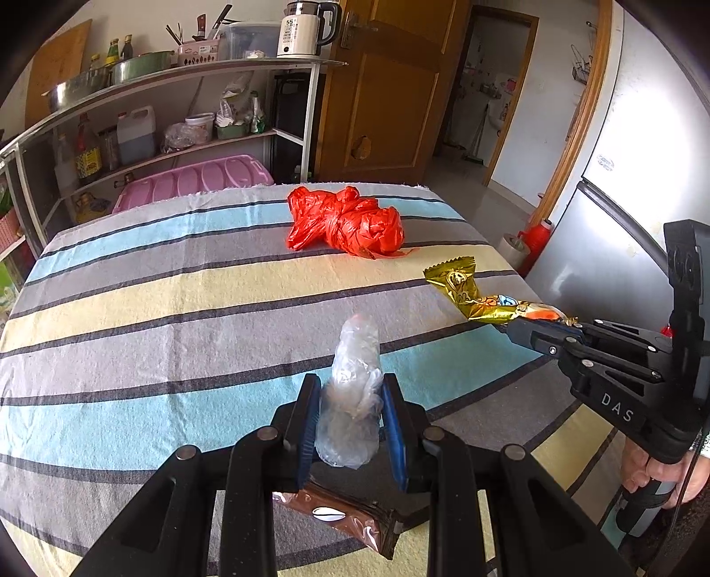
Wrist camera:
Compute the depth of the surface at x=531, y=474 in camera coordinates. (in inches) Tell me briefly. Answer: The range from the camera to the surface at x=531, y=474 is 2.1 in.
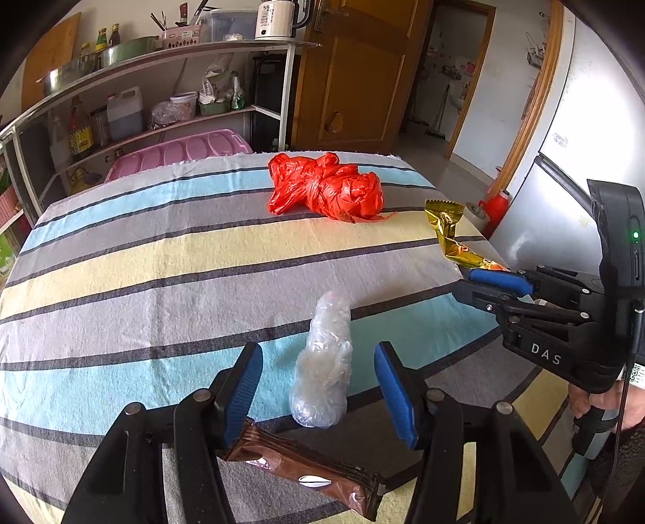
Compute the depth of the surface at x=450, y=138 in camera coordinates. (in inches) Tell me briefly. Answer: The range from the camera to the surface at x=450, y=138 is 104.6 in.
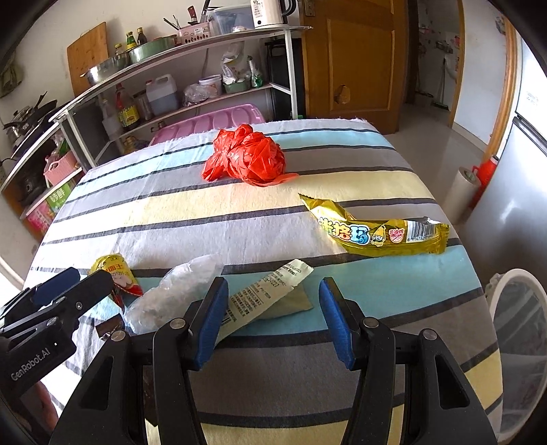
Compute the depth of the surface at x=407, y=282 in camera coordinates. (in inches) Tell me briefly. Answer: The range from the camera to the surface at x=407, y=282 is 4.7 in.
